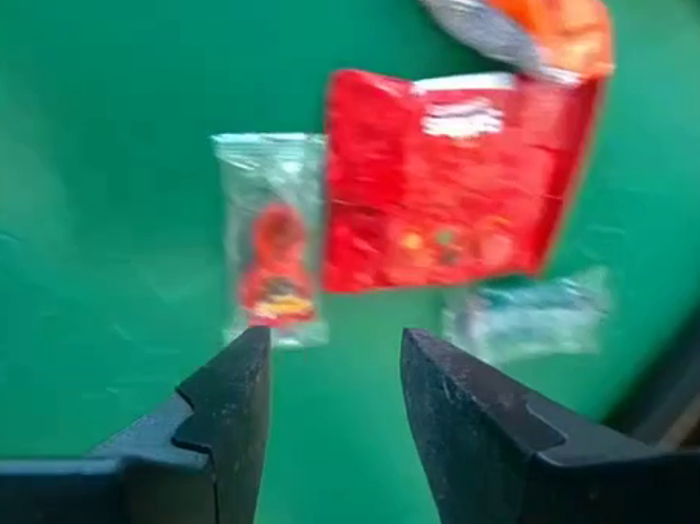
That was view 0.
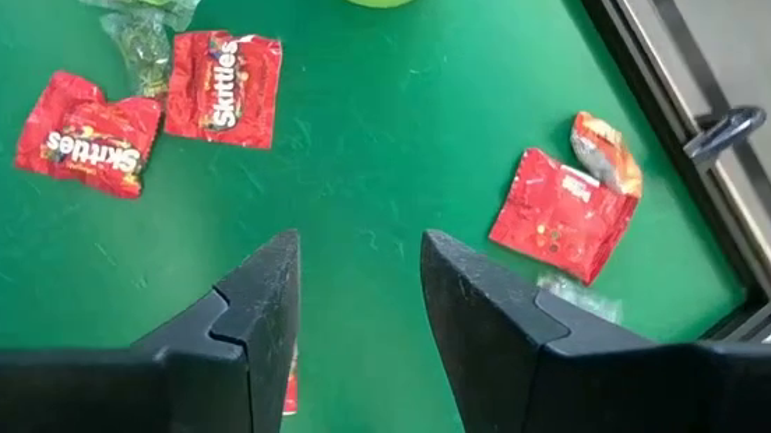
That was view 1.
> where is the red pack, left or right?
left
